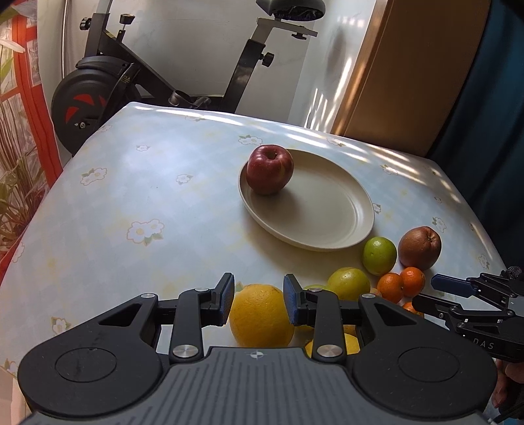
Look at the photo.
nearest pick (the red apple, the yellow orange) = the yellow orange
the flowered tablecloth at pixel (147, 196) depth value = 30.2 centimetres
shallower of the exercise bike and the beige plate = the beige plate
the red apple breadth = 6.2 centimetres
